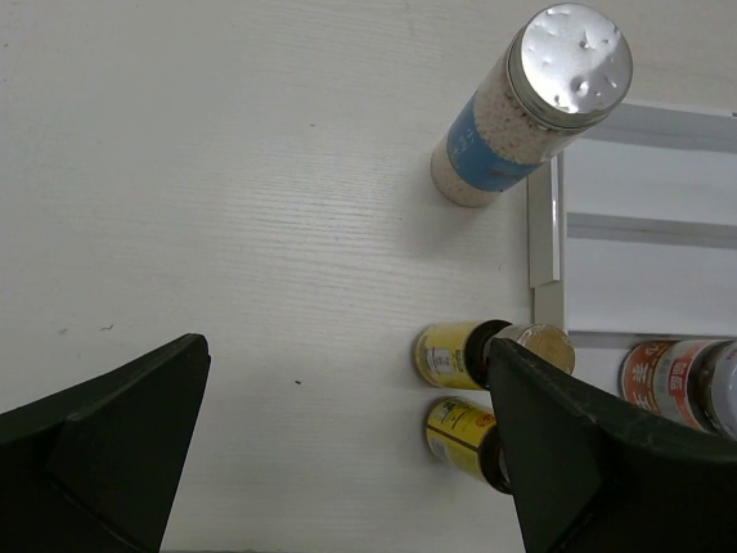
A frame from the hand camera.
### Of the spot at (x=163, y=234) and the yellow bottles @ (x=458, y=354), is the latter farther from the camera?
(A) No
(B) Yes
A

